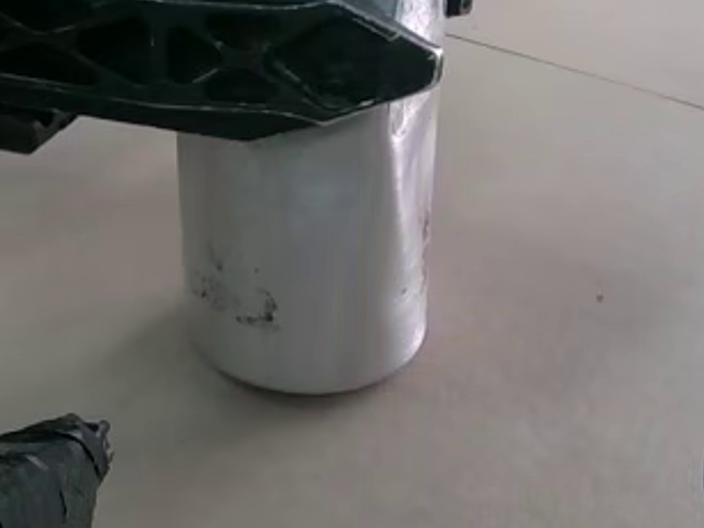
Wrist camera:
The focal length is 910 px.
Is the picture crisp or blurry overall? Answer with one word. Blurry
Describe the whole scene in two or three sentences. A silvery cylinder with dark scuff marks near its base stands upright on a plain, light grey-beige surface. A black gripper finger with a ribbed, open structure reaches across its upper part. Another dark, worn-looking piece pokes in at the lower left corner.
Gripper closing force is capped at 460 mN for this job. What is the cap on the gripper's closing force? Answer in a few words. 460 mN
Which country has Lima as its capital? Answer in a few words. Peru
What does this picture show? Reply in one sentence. It shows a scuffed silver cylinder standing on a plain pale surface, with black gripper parts in front of it and at the lower left.
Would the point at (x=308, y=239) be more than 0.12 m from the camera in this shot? Yes.
